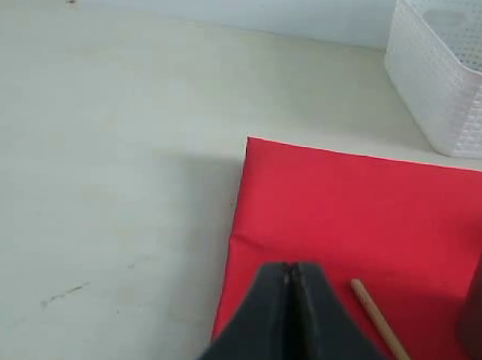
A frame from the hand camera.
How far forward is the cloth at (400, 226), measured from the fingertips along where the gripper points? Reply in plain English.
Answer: The cloth: 24.7 centimeters.
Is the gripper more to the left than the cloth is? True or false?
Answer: True.
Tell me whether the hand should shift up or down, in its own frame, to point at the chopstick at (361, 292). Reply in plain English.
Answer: Go down.
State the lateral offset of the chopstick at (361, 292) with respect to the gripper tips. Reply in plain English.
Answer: That's 4.4 centimeters to the right.
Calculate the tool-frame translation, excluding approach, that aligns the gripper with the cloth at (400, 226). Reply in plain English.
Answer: The gripper should go 8.0 centimeters to the right and 11.0 centimeters down.
